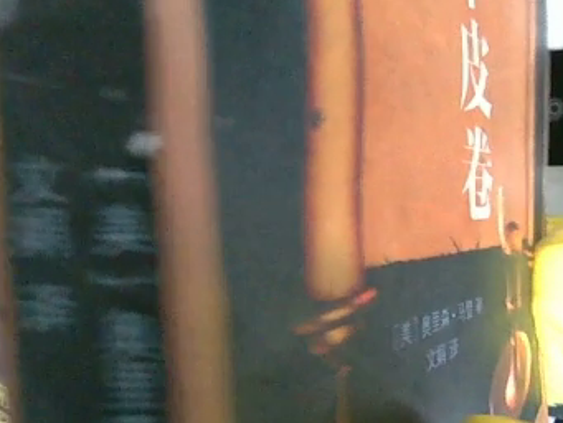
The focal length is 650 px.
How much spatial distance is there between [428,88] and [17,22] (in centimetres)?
6.0

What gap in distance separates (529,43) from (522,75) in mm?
13

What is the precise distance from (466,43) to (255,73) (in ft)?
0.173

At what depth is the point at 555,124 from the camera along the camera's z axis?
22.4 centimetres

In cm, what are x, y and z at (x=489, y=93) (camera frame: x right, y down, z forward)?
(3.6, -2.0, 11.0)

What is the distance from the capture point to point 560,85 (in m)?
0.221

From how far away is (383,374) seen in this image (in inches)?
3.13

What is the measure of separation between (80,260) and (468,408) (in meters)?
0.080

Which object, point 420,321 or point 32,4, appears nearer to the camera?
point 32,4

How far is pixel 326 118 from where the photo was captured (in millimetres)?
70

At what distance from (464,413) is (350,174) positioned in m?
0.055

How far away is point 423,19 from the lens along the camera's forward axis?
90mm

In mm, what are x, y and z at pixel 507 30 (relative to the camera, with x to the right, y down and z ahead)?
(44, -35, 124)

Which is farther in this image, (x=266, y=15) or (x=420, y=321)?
(x=420, y=321)

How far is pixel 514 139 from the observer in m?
0.130

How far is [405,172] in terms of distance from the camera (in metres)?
0.085

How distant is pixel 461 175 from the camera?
10.4cm

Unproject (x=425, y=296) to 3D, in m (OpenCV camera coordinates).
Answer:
(0.020, 0.012, 0.090)

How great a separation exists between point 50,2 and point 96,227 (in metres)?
0.016

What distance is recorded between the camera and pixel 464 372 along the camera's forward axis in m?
0.106
